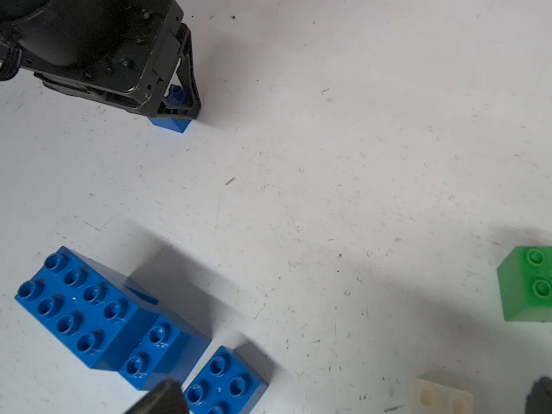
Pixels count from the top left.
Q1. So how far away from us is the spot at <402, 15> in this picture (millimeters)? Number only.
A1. 328

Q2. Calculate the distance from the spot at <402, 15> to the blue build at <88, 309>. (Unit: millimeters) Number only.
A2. 339

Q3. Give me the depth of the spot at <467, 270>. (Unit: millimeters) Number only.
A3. 208

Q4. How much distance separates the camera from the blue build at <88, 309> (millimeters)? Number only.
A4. 206

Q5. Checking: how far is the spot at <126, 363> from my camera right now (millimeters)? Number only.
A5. 203

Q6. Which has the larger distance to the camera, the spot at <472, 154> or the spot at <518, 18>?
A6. spot at <518, 18>

